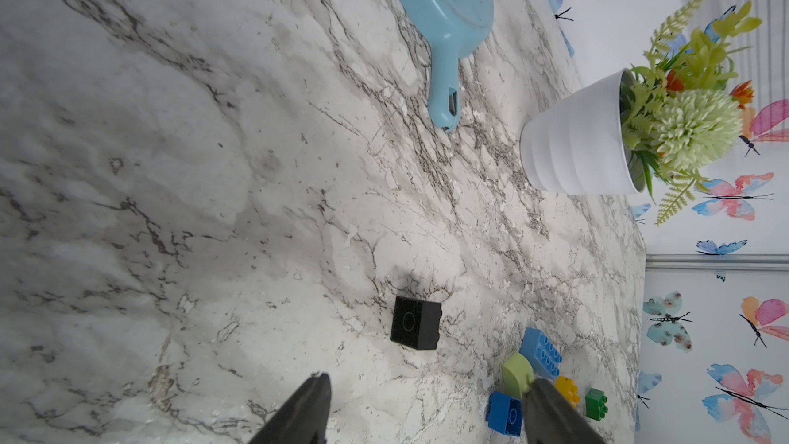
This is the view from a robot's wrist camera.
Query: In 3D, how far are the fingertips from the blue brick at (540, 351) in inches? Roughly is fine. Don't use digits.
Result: Twelve inches.
